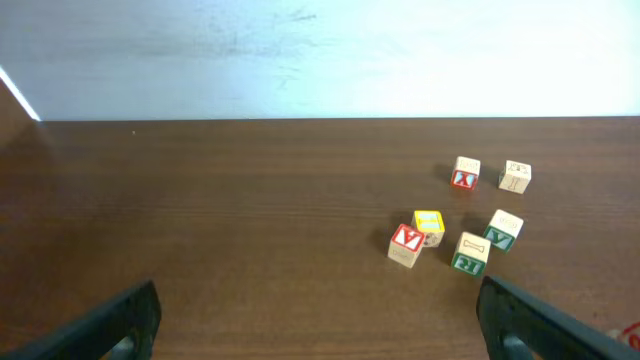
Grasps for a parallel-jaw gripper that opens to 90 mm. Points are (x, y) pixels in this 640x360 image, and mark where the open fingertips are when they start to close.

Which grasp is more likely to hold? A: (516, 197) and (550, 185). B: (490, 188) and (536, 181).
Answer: B

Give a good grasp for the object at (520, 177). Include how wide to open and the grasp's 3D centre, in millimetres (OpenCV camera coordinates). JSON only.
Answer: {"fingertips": [[490, 177], [531, 188]], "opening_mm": 53, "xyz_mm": [265, 2, 450]}

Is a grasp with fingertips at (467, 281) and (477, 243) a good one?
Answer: Yes

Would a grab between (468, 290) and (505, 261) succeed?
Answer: No

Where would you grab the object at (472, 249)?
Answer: [[444, 249], [492, 268]]

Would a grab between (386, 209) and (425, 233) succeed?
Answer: No

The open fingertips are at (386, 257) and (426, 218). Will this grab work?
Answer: Yes

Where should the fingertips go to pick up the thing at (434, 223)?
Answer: [[395, 228], [437, 255]]

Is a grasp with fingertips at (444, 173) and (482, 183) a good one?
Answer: Yes

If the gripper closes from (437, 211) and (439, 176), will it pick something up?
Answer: No

